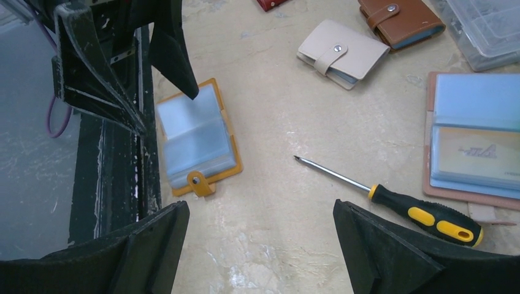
the card holder located at (343, 53) span across: 73 mm
Distance (the pale credit card located at (479, 152), the screwdriver located at (438, 218)): 91 mm
the card holder located at (343, 53) camera depth: 355 mm
